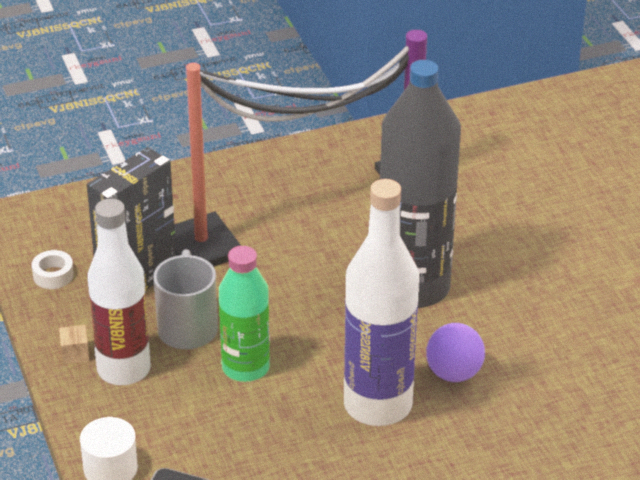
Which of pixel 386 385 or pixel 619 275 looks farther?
pixel 619 275

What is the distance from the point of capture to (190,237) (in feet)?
7.34

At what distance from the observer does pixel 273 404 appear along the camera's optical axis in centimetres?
204.2

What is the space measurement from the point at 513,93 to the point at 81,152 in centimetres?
116.6

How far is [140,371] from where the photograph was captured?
206.2 centimetres

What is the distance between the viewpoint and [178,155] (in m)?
3.42

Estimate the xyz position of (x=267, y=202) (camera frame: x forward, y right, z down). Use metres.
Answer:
(2.312, -0.066, -0.047)

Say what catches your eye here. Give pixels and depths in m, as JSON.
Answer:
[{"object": "cube", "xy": [74, 344], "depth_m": 2.072}]

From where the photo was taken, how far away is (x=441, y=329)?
205.0 cm

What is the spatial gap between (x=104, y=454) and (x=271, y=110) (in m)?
0.48

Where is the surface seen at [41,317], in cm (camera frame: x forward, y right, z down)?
(214.8, -32.4, 9.0)

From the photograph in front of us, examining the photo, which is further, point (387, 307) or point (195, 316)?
point (195, 316)

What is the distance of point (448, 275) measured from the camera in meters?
2.16

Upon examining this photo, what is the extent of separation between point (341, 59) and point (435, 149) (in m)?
1.50

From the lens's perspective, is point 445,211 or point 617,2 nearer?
point 445,211

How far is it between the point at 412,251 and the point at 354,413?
208 millimetres

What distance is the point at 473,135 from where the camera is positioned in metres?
2.42

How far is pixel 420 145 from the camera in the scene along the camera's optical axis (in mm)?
2012
